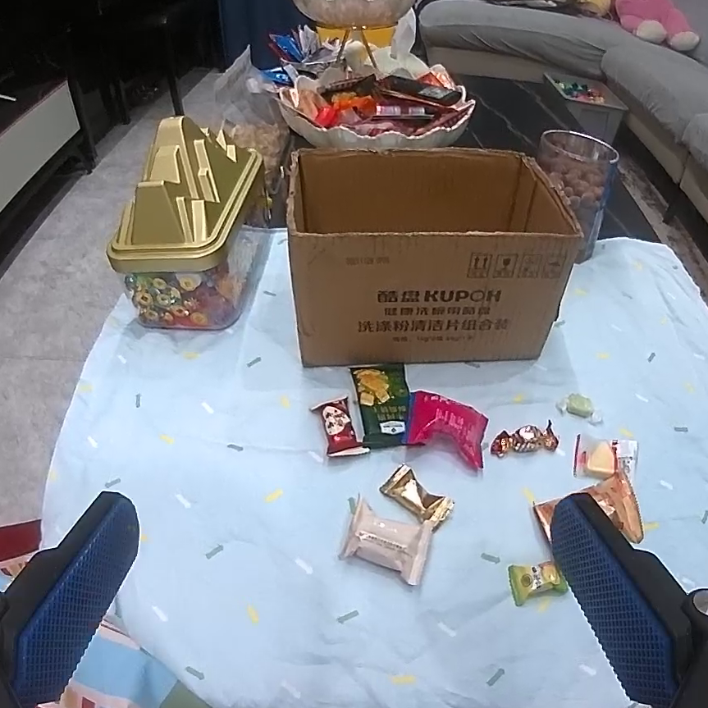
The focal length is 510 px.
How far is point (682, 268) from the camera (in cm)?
57.2
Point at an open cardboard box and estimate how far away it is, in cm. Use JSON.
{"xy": [429, 264], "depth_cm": 38.1}
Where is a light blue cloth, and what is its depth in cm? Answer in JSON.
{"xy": [203, 469], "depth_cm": 40.4}
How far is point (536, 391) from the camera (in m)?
0.452
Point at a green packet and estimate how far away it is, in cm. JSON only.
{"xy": [381, 404], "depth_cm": 43.1}
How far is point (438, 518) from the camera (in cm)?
36.5
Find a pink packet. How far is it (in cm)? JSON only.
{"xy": [445, 428], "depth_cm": 39.5}
